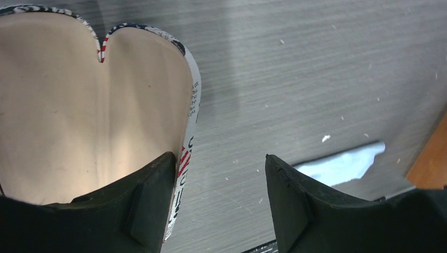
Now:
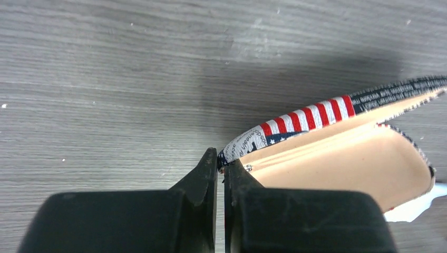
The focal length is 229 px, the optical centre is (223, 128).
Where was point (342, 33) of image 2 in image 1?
[222, 72]
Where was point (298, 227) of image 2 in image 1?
on the gripper
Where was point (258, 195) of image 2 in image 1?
on the gripper
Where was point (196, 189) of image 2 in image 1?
on the gripper
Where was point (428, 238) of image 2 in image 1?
[385, 180]
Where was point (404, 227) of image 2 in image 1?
[359, 181]
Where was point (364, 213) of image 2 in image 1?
on the gripper
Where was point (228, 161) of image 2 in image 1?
on the gripper
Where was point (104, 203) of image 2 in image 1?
on the gripper
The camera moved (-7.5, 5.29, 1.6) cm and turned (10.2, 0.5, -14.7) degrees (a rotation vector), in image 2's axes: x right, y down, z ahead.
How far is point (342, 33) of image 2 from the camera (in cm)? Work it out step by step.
In image 1: (222, 72)
Lens distortion: small
Corrected for the turn = (222, 72) rotated by (-10.2, -0.5, 14.7) degrees = (229, 115)
Parallax in x = 229 - 342 = -113 px
Pixels from centre = 229 - 223 = 6 px
Depth = (focal length * move right - pixels from centre * move ahead) / parallax = (229 * (-7.5) - 6 * 1.6) / (-113) = (-1717.5 - 9.6) / (-113) = -1727.1 / (-113) = 15.3 cm
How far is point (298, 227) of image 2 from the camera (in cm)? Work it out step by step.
In image 1: it moves with the camera, so can't triangulate
Depth ≈ 3.1 cm
